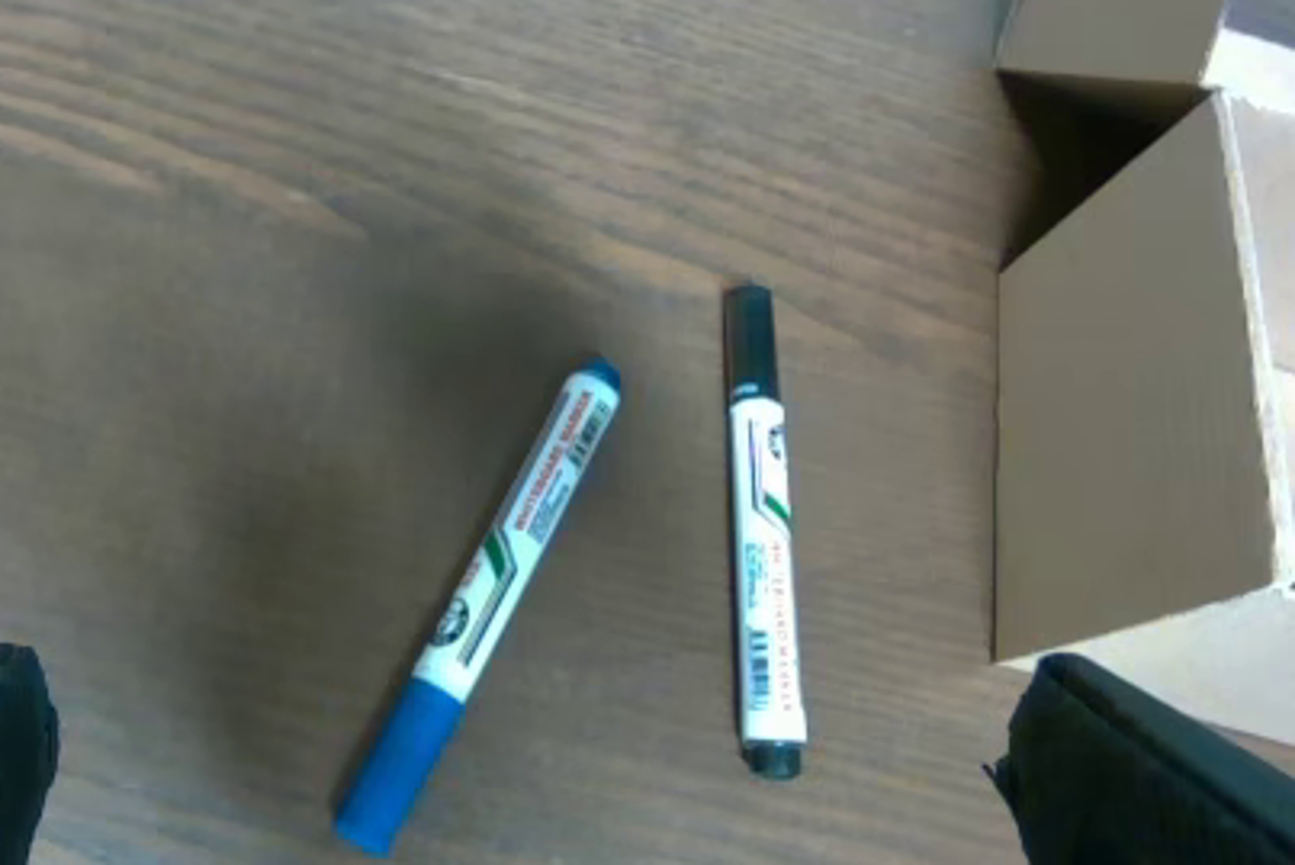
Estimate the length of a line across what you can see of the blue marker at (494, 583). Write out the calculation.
Actual size: about 13.7 cm
Edges: (358, 843), (609, 365)
Size in pixels = sqrt((609 - 358)^2 + (843 - 365)^2) = 540 px
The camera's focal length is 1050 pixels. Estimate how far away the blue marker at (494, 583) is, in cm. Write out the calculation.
Depth = focal length * actual size / size in pixels = 1050 * 13.7 / 540 = 26.6 cm
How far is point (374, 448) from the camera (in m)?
0.289
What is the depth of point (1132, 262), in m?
0.287
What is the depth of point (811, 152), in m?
0.366
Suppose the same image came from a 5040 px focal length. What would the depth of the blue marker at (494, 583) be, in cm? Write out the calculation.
Depth = focal length * actual size / size in pixels = 5040 * 13.7 / 540 = 127.9 cm
